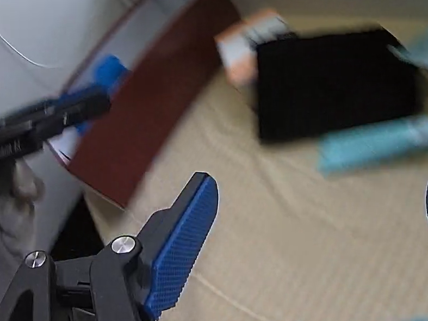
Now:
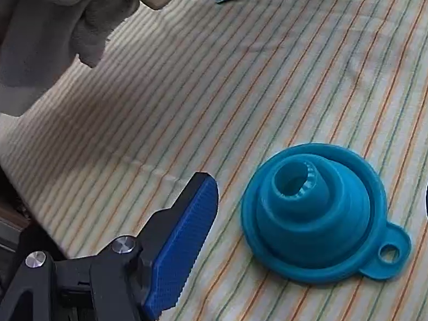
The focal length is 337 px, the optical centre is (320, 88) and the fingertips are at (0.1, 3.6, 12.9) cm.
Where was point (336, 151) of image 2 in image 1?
out of view
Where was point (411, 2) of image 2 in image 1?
out of view
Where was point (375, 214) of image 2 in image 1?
out of view
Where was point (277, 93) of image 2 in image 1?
[388, 275]
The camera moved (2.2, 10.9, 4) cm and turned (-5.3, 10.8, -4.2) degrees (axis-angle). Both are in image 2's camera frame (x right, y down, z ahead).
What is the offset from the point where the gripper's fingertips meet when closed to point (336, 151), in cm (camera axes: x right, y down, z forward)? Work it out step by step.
Same point in image 1: out of view, so can't triangulate
Estimated depth ≈ 14.5 cm
Right of the camera = (x − centre x) × depth ÷ focal length = (336 − 320) × 14.5 ÷ 337 = 0.7 cm
Down from the camera = (y − centre y) × depth ÷ focal length = (151 − 88) × 14.5 ÷ 337 = 2.7 cm
Offset = (right, down, depth) − fingertips = (0.7, 2.7, 14.5) − (0.1, 3.6, 12.9) = (0.6, -0.9, 1.6) cm
Between the fingers? no
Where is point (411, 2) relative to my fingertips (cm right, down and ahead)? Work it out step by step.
Same point in image 1: out of view, so can't triangulate
Estimated depth ≈ 20.7 cm
Right of the camera ≈ 5.9 cm
Down from the camera ≈ -5.5 cm
Offset = (right, down, depth) − fingertips = (5.9, -5.5, 20.7) − (0.1, 3.6, 12.9) = (5.8, -9.1, 7.8) cm
Between the fingers? no
